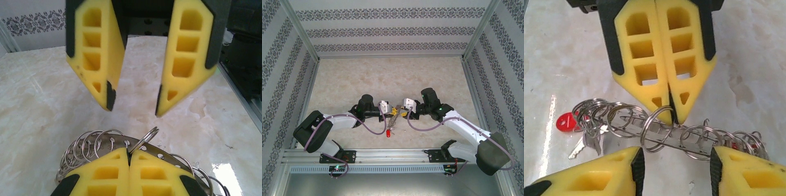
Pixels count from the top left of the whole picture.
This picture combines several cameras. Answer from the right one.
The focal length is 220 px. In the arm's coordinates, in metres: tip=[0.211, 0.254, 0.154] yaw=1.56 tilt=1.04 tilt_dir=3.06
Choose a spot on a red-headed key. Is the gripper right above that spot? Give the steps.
Red-headed key: pixel (565, 123)
Where the gripper would land: (658, 193)
Error right in the image ~ -0.099 m
Error up in the image ~ 0.062 m
Image right, in the arm's axes = (cos(yaw), sin(yaw)) = (cos(1.56), sin(1.56)) = (0.011, 1.000)
Image up, in the arm's axes = (-sin(yaw), cos(yaw)) = (-1.000, 0.011)
Move = error right * image right + error up * image up = -0.099 * (0.011, 1.000) + 0.062 * (-1.000, 0.011) = (-0.063, -0.098) m
Target = tip + move = (0.211, 0.254) + (-0.063, -0.098) = (0.148, 0.156) m
Distance to move = sqrt((-0.063)**2 + (-0.098)**2) = 0.117 m
Lined up (within 0.02 m)? 0.117 >= 0.02, so no
